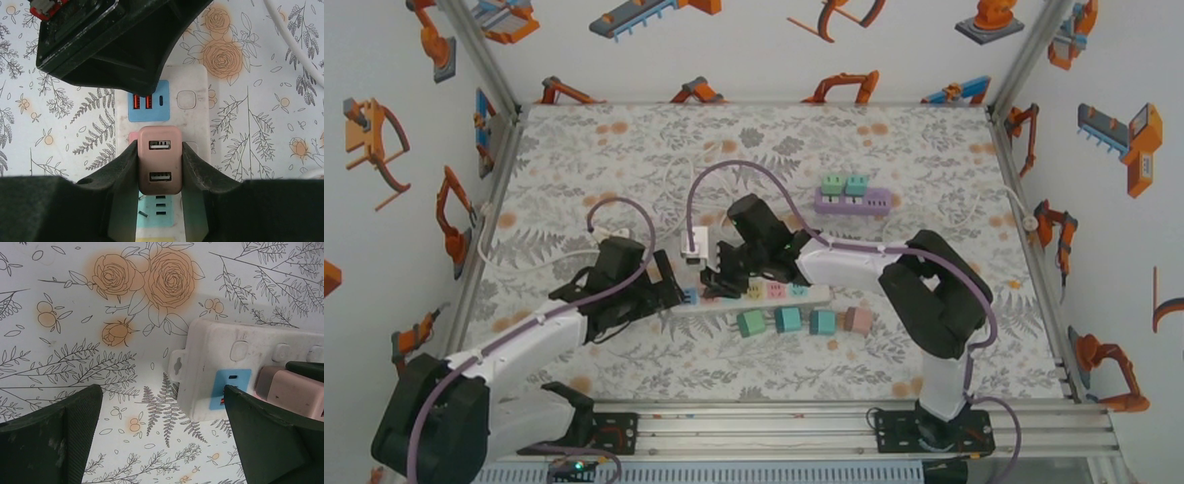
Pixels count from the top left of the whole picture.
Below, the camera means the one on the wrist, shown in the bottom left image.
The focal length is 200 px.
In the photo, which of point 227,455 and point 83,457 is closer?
point 83,457

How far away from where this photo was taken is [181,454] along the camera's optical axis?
202 millimetres

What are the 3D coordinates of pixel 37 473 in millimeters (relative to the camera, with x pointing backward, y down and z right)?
(-76, 43, -48)

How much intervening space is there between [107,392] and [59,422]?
6.7 cm

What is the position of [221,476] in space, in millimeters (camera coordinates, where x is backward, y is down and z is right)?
(-233, 135, 73)

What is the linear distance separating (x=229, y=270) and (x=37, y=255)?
137mm

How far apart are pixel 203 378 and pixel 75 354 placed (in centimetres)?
9.3

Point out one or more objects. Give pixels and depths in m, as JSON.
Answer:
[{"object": "counter", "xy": [76, 343], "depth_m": 0.138}]

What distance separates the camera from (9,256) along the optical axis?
0.372ft

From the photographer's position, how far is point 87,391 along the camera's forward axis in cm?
12.7

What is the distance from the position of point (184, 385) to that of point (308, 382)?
0.270 ft

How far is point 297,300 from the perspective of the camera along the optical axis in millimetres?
193

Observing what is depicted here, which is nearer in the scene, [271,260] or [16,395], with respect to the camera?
[16,395]

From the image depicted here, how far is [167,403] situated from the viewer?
17.8 cm

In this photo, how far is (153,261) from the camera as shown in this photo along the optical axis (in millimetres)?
139

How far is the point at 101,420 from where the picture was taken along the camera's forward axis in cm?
16.2

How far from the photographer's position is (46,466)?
80 millimetres

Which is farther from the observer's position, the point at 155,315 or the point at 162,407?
the point at 162,407
